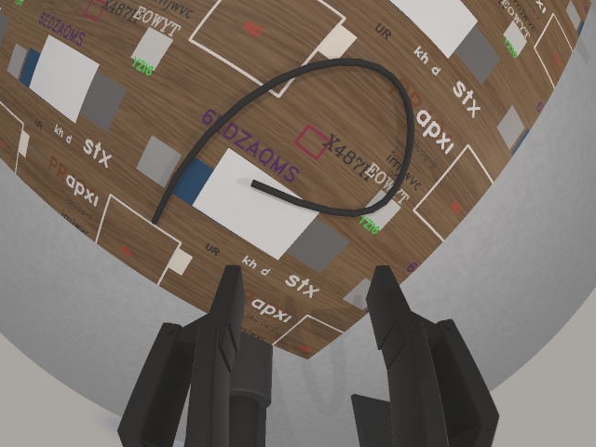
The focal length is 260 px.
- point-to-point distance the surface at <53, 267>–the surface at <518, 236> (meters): 3.315
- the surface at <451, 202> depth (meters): 0.227
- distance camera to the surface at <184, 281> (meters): 0.251
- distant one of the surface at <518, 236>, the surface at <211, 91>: surface at <518, 236>
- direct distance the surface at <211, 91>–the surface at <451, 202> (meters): 0.237
